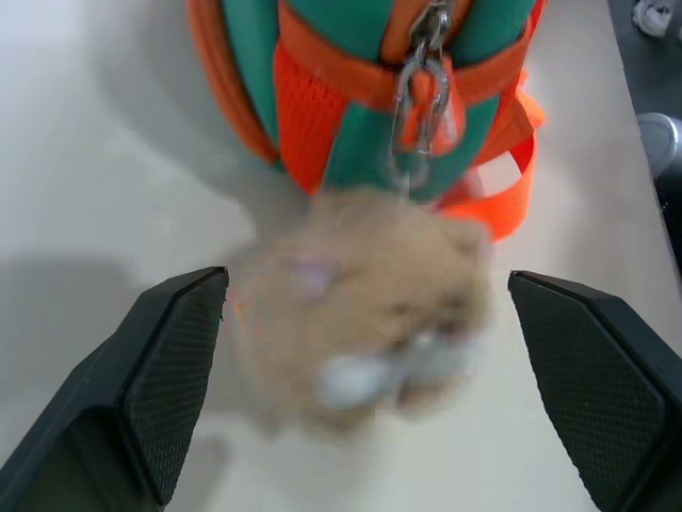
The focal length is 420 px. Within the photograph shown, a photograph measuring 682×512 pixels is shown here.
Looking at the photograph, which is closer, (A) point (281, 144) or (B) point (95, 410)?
(B) point (95, 410)

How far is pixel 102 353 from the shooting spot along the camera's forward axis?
0.215 ft

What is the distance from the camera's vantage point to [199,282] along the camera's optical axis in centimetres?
9.0

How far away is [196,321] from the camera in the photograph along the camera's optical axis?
3.32 inches

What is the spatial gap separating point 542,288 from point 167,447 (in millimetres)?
81

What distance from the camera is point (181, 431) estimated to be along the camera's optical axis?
7.7 centimetres

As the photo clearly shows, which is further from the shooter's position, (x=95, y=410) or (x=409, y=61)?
(x=409, y=61)

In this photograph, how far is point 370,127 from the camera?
0.377 ft

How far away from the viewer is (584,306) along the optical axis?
77mm

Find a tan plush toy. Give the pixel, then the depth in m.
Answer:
(362,300), 0.107 m

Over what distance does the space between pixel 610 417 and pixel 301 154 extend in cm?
10.5

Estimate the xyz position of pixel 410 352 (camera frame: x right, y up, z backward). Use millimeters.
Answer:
(18, -24, -107)

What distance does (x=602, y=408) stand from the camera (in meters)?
0.07

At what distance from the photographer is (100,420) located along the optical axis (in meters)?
0.06

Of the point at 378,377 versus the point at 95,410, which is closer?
the point at 95,410

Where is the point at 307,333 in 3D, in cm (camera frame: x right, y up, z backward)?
(-0.9, -1.9, -10.8)

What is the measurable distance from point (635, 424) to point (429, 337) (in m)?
0.05
